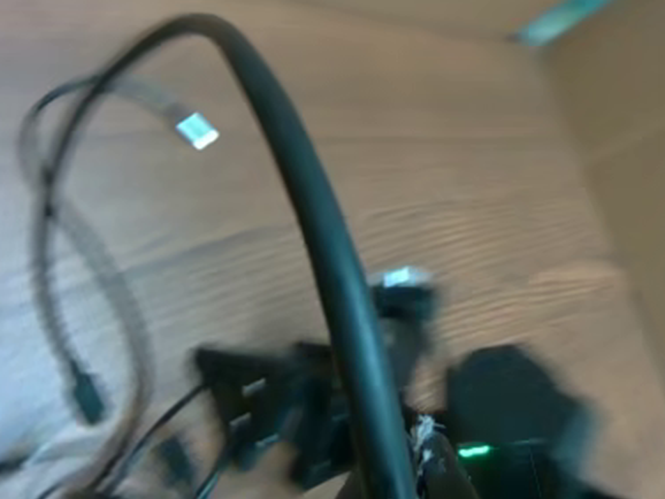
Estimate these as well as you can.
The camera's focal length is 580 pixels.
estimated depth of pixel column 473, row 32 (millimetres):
846
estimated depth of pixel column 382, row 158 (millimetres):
653
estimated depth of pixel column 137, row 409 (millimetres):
435
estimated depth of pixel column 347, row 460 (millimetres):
341
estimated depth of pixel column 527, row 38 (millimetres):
929
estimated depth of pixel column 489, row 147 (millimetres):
773
